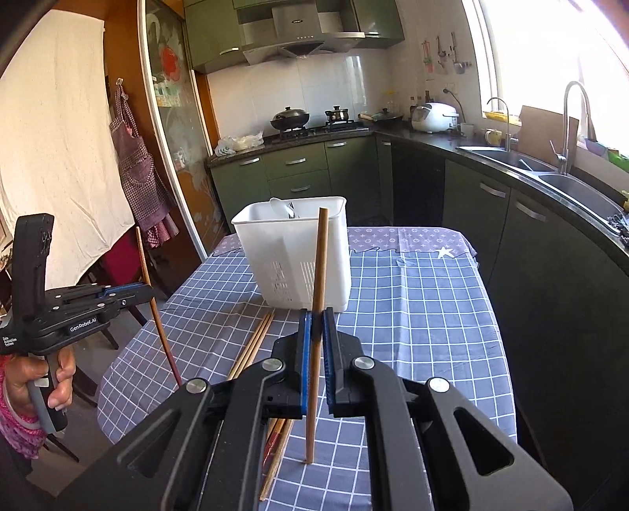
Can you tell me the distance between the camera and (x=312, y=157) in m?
1.692

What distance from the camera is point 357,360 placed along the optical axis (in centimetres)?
8.1

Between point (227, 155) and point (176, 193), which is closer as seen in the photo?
point (176, 193)

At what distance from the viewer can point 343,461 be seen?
0.180 meters

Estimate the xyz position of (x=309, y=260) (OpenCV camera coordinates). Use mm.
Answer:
(-4, 1, 305)

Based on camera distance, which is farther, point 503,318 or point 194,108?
point 194,108

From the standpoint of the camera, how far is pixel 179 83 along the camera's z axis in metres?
1.162

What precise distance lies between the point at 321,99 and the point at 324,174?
83.5 cm

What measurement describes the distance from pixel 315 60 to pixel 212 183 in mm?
1474

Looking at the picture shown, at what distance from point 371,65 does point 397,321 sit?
2444 millimetres

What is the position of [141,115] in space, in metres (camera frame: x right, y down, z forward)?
(-0.925, -0.776, 0.887)

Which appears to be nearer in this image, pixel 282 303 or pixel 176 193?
pixel 282 303

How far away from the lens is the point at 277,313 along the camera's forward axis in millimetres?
377

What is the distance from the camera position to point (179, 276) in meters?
1.519

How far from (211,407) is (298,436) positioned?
0.209 meters

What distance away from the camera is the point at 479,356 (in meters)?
0.239

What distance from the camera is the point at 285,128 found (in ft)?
5.739

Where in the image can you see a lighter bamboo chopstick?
(320,260)
